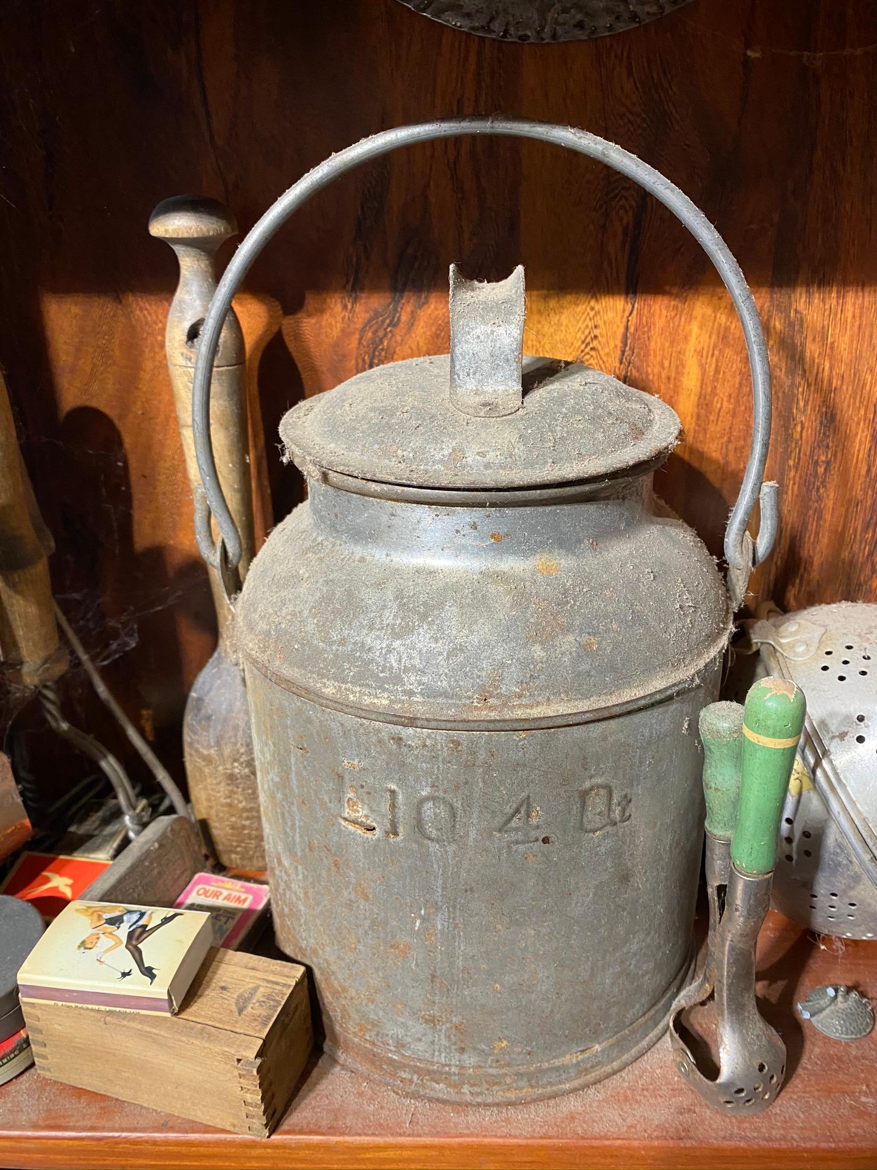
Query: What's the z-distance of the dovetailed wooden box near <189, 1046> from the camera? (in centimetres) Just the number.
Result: 50
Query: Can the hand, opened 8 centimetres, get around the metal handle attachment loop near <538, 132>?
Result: No
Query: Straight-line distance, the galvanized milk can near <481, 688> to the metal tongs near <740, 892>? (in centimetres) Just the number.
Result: 12
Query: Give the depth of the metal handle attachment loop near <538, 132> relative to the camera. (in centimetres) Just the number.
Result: 46
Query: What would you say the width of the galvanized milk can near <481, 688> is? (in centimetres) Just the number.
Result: 16
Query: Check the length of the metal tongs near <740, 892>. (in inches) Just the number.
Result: 6
